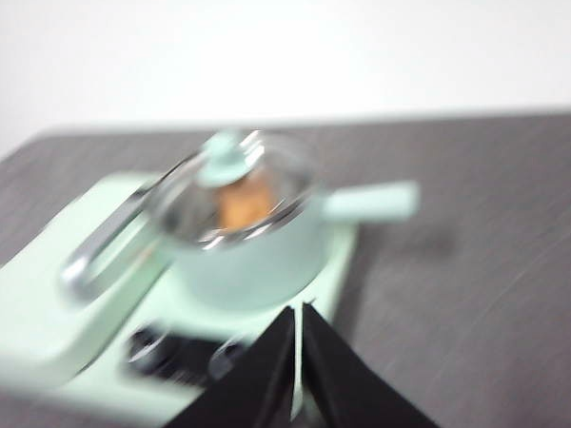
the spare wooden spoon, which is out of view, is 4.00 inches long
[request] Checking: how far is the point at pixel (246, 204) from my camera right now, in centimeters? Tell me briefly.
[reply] 38.0 cm.
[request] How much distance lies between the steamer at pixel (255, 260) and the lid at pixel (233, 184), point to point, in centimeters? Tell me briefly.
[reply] Around 7.6 cm, point to point.
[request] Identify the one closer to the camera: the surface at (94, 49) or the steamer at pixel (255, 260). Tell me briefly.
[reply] The steamer at pixel (255, 260), by the look of it.
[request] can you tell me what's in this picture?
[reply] a blurry view of a pale green toy-like stove with a lidded pot on it, holding something orange, on a dark grey surface, with the tips of a black gripper at the bottom.
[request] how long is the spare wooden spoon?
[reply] the spare wooden spoon is 4.00 inches long.
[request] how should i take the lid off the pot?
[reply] grip the round knob on top and lift it straight up.
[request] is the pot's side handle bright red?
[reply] no, it's pale mint green
